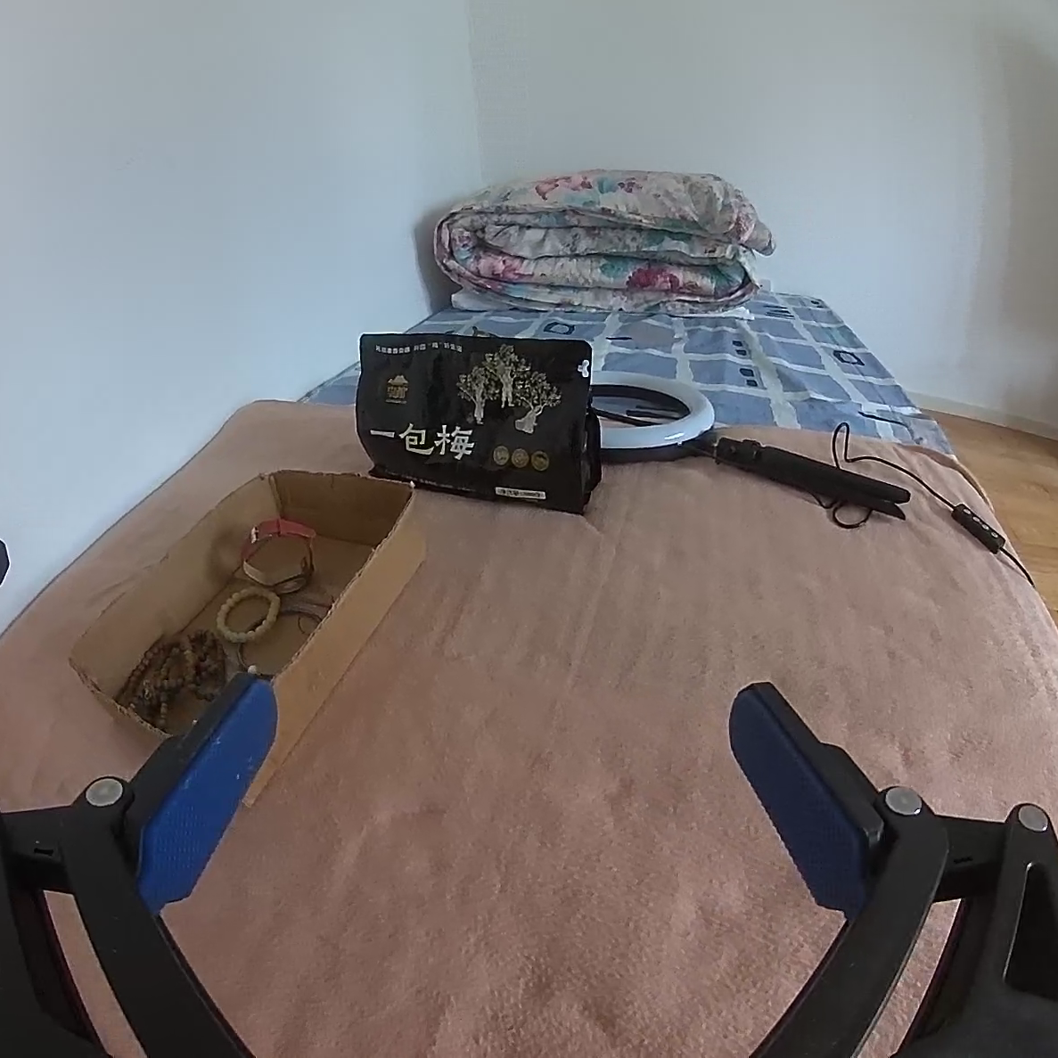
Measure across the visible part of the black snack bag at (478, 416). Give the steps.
Physical size: about 14.8 cm
Edges: (475, 495), (483, 335)
Size in pixels = sqrt((483 - 475)^2 + (495 - 335)^2) = 160 px
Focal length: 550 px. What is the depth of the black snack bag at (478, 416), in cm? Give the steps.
Depth = focal length * physical size / size in pixels = 550 * 14.8 / 160 = 50.9 cm
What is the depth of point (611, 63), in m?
1.154
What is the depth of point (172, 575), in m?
0.382
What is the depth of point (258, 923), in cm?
20.6
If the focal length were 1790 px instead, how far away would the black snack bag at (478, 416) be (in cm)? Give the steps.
Depth = focal length * physical size / size in pixels = 1790 * 14.8 / 160 = 165.6 cm
